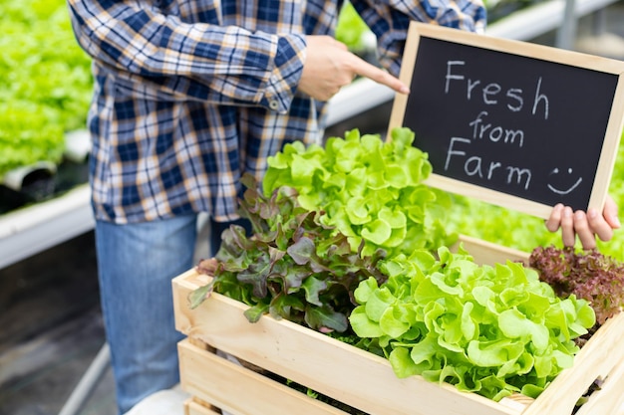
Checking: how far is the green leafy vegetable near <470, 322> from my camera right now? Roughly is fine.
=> Roughly 109 centimetres from the viewpoint.
